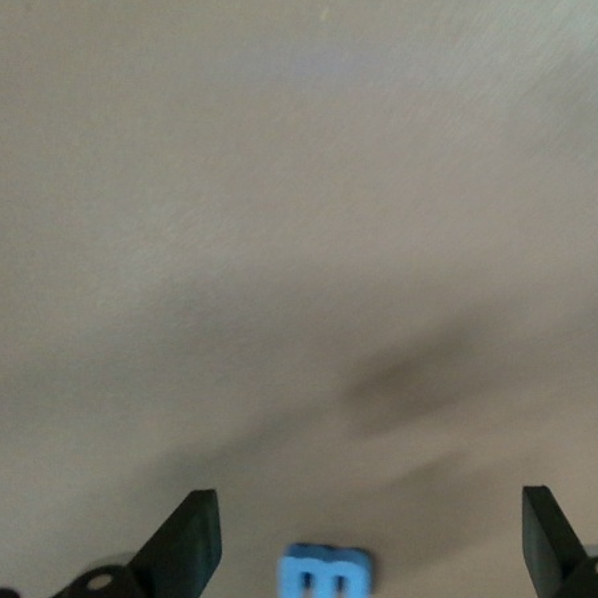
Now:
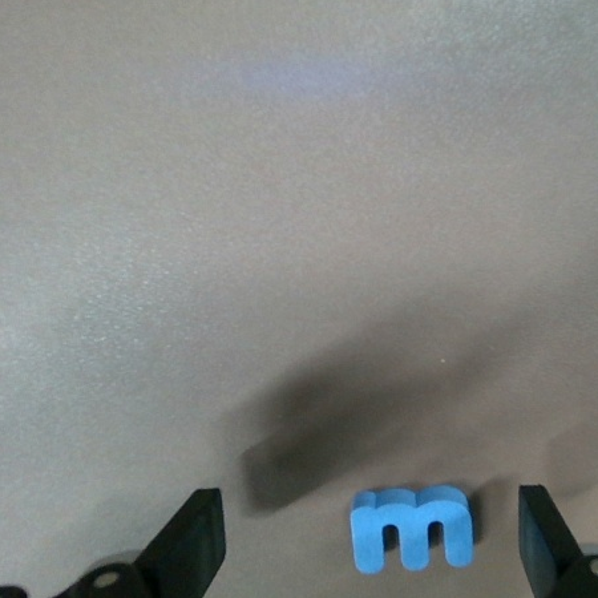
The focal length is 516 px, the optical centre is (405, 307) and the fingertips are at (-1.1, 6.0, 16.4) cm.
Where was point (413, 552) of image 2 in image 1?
[323, 595]
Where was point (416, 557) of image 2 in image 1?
out of view
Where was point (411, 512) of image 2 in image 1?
[324, 566]
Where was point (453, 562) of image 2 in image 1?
out of view
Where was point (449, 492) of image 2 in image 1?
[355, 556]
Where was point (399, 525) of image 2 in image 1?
[314, 573]
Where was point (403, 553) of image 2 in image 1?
[315, 595]
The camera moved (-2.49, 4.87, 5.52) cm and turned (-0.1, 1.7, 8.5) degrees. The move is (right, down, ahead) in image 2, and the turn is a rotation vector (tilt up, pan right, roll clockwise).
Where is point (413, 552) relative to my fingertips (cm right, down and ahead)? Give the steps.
In image 1: (323, 595)
Lens distortion: small
Without the rotation = (323, 595) rotated by (0.1, -1.7, -8.5) degrees = (351, 605)
Parallax in x = 351 - 413 = -62 px
Pixels from centre = 351 - 405 = -54 px
Depth = (focal length * move right - pixels from centre * move ahead) / parallax = (516 * (-2.49) - (-54) * 5.52) / (-62) = (-1284.84 - (-298.08)) / (-62) = -986.76 / (-62) = 15.9 cm
Right of the camera = (x - centre x) * depth / focal length = (413 - 405) * 15.9 / 516 = 0.2 cm
Down from the camera = (y - centre y) * depth / focal length = (552 - 307) * 15.9 / 516 = 7.5 cm
Offset = (right, down, depth) - fingertips = (0.2, 7.5, 15.9) - (-1.1, 6.0, 16.4) = (1.3, 1.5, -0.5) cm
Is that point where the fingertips would close? maybe
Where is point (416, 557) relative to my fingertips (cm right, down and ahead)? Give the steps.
In image 1: out of view, so can't triangulate
Depth by eye ~ 15.5 cm
Right of the camera = (x - centre x) * depth / focal length = (416 - 405) * 15.5 / 516 = 0.3 cm
Down from the camera = (y - centre y) * depth / focal length = (557 - 307) * 15.5 / 516 = 7.5 cm
Offset = (right, down, depth) - fingertips = (0.3, 7.5, 15.5) - (-1.1, 6.0, 16.4) = (1.4, 1.5, -0.9) cm
Is that point where the fingertips would close? maybe
